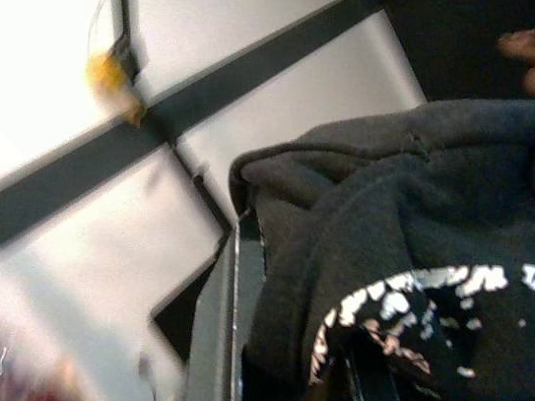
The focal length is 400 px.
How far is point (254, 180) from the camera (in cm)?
9.0
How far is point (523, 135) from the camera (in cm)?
7.0
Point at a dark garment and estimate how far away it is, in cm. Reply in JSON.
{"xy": [410, 225], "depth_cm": 6.4}
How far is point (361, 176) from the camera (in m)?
0.068
